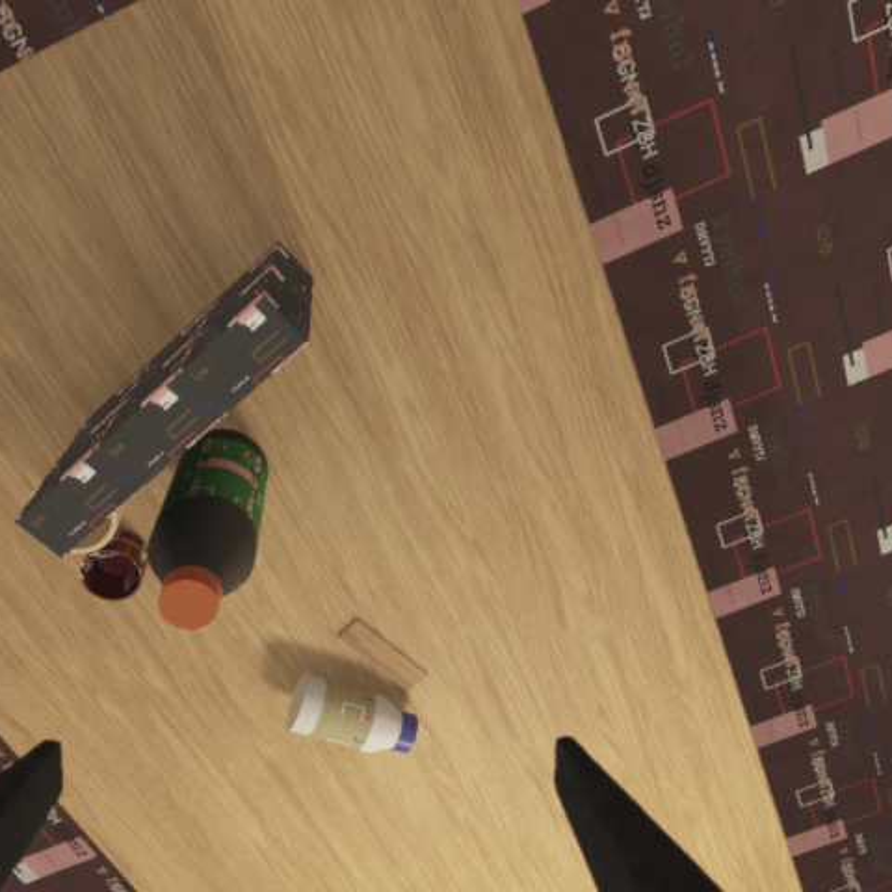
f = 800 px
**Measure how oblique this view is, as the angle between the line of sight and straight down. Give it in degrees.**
26

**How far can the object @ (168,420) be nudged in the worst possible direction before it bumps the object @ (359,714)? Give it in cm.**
22

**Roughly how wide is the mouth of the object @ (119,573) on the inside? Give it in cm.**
4

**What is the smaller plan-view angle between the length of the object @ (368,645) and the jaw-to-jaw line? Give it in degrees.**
45

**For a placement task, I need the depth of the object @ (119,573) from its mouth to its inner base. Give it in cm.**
3

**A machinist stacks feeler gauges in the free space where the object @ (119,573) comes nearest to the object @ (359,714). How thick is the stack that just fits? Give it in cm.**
14

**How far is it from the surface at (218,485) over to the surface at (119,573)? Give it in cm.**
16

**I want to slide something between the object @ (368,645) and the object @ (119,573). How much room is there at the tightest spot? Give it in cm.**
15

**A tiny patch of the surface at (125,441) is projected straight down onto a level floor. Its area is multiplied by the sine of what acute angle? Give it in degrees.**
90

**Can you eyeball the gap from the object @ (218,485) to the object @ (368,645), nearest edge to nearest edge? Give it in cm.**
12

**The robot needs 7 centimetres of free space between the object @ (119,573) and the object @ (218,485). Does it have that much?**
No

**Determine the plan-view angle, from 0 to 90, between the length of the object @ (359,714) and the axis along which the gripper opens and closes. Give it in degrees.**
23

